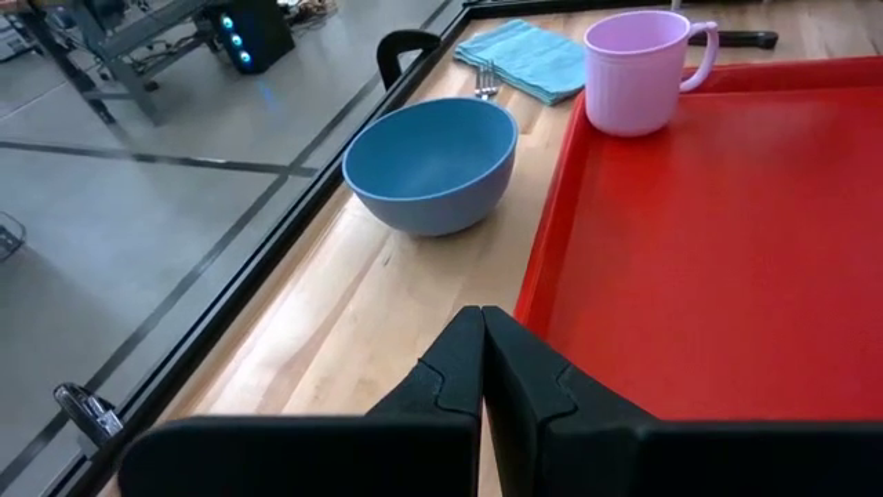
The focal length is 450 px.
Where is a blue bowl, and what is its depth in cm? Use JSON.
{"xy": [431, 158], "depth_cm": 45.1}
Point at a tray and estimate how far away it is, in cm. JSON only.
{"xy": [704, 287], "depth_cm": 30.9}
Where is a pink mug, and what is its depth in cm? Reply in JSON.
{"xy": [624, 36], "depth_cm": 43.5}
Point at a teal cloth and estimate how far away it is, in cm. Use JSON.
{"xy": [538, 60], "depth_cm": 59.4}
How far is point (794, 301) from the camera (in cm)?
28.8
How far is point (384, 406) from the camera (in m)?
0.061
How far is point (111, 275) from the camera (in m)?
2.027
